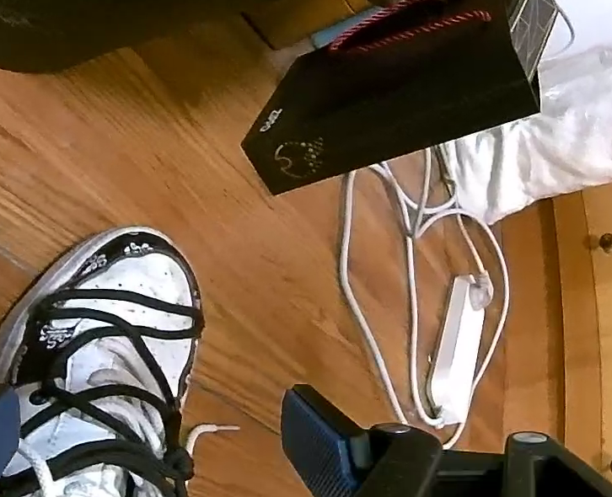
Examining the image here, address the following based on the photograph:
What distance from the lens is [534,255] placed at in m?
1.085

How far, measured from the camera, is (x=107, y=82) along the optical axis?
0.364 metres

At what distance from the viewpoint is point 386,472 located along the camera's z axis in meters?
0.091

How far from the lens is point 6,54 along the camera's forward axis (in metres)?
0.278

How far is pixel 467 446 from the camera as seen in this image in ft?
2.622

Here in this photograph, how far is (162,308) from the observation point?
0.284 metres

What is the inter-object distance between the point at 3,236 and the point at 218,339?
0.167 metres

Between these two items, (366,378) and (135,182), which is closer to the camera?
(135,182)

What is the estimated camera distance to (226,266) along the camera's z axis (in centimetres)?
42.9

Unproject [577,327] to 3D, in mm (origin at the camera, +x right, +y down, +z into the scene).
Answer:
(451, 125, 958)

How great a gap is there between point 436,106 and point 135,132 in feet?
0.646

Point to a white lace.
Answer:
(47, 488)

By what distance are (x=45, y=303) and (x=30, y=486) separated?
0.302 ft

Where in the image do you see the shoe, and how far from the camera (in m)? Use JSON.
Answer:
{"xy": [105, 355], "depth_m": 0.238}

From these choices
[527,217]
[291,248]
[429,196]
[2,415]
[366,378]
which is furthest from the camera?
[527,217]

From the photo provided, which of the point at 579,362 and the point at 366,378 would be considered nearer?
the point at 366,378

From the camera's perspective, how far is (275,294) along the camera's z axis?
473mm

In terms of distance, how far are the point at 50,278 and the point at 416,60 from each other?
280 mm

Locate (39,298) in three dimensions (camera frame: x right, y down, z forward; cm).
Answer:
(-12.0, 2.3, 26.5)

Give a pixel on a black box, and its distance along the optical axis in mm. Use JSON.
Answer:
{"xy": [395, 109], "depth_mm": 414}
